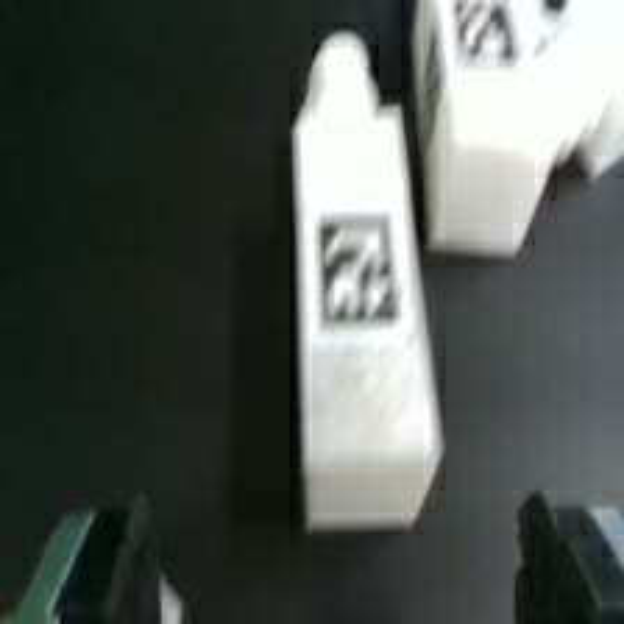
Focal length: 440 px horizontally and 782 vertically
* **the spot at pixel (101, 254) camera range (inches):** 6.0
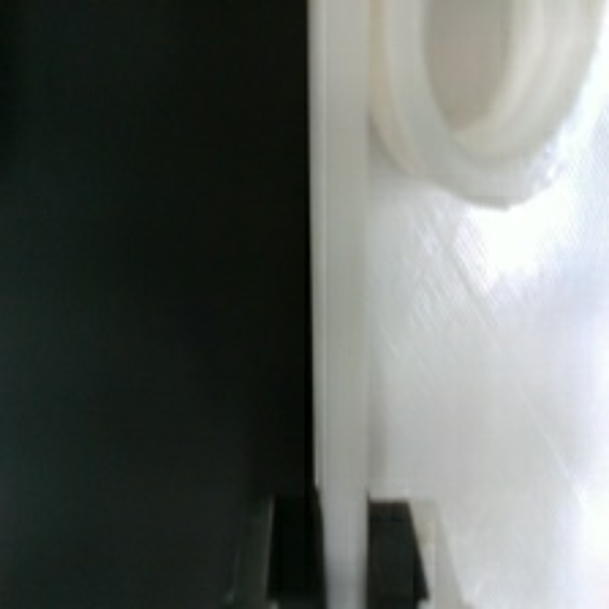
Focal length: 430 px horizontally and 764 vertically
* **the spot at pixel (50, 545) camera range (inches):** 4.3
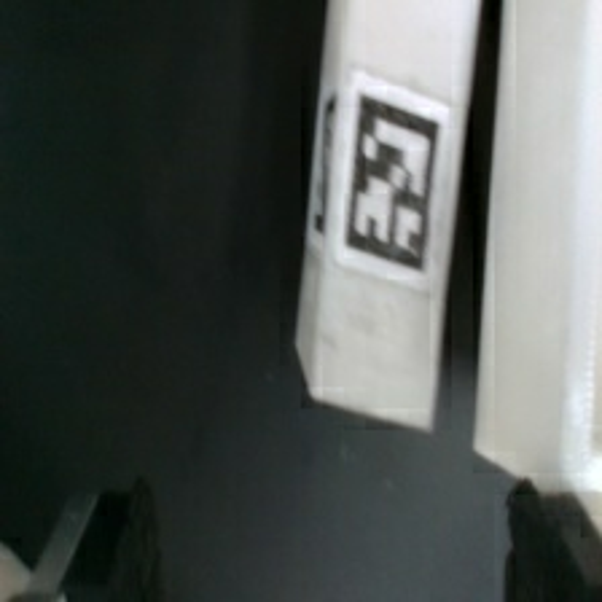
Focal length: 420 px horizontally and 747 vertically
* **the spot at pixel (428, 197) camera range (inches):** 4.2
